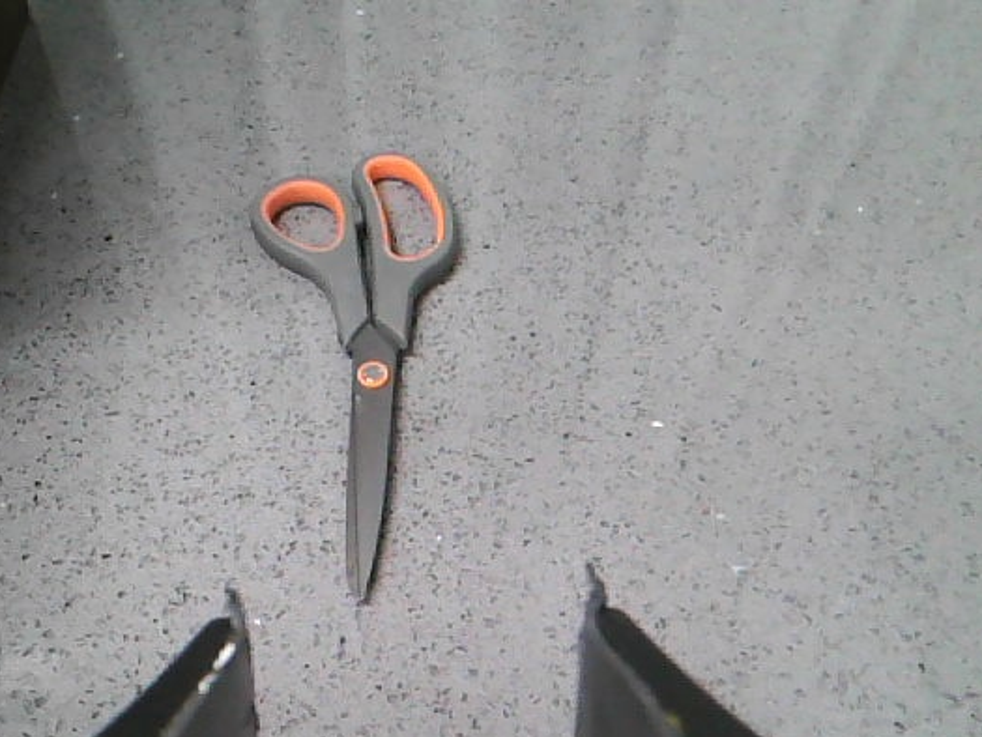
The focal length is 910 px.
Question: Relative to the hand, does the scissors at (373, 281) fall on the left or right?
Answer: I'm going with left.

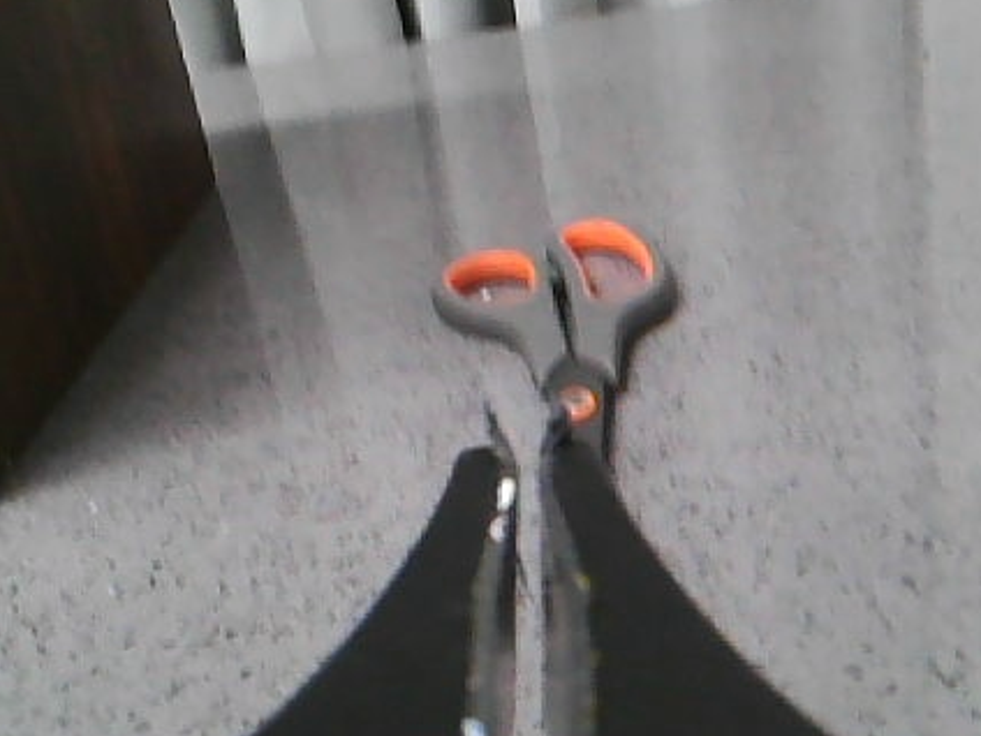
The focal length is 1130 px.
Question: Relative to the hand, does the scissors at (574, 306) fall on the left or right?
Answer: I'm going with right.

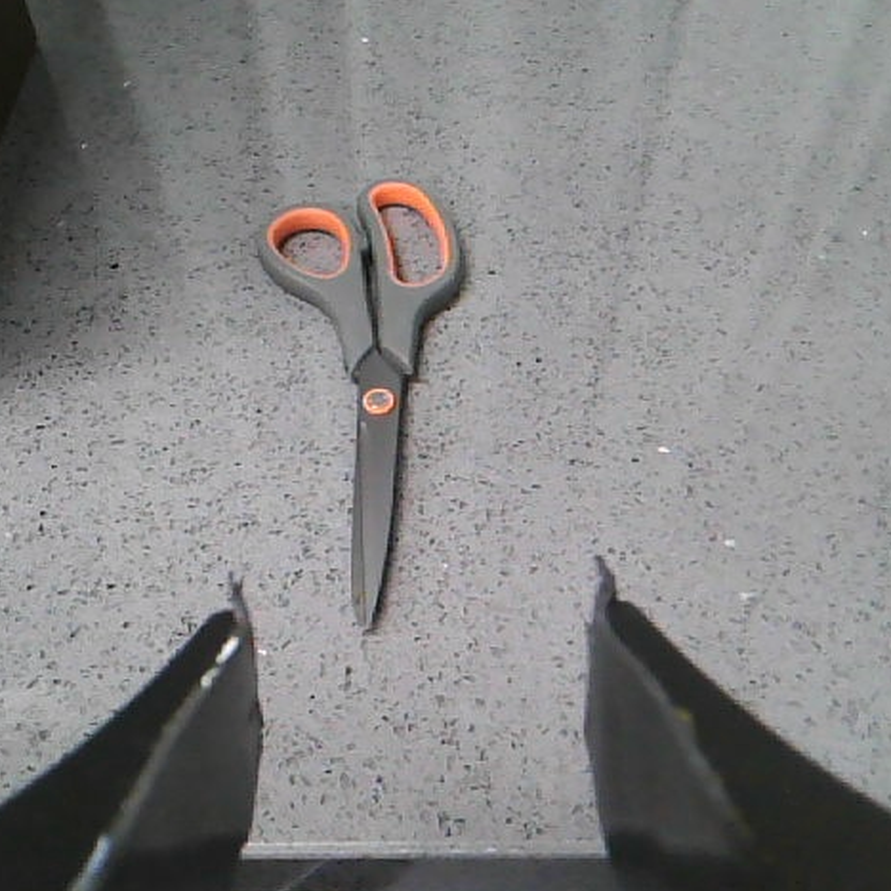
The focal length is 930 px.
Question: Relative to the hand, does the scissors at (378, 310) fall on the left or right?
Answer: I'm going with left.

